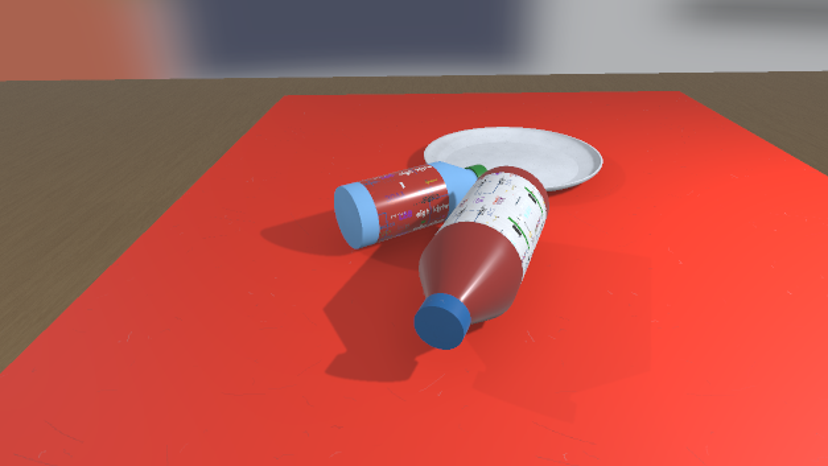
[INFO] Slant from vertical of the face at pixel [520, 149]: 90°
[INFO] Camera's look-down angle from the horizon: 29°
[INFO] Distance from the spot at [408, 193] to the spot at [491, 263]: 0.136 m
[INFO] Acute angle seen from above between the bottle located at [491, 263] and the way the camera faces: 23°
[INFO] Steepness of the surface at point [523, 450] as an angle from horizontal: 0°
